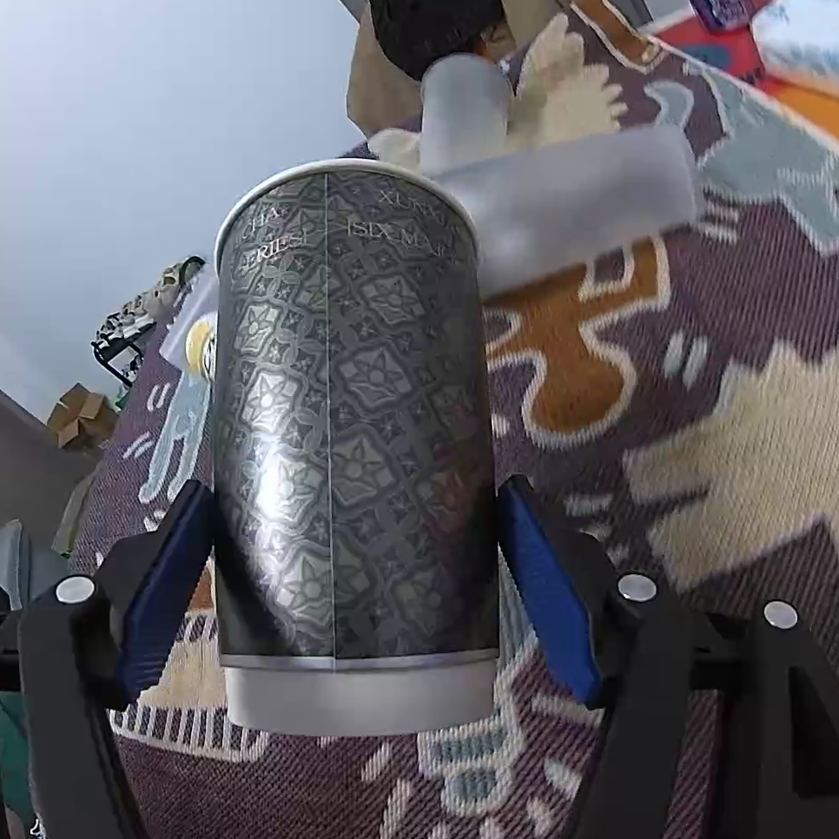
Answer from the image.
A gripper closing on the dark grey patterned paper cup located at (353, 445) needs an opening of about 6.0cm.
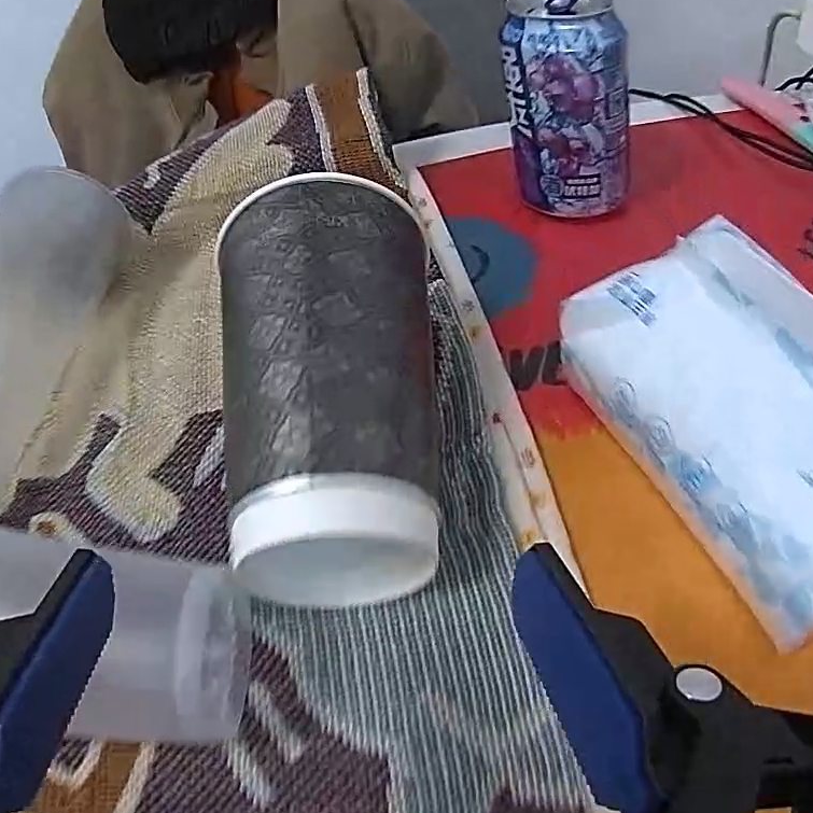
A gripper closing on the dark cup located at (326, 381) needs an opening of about 6.7cm.
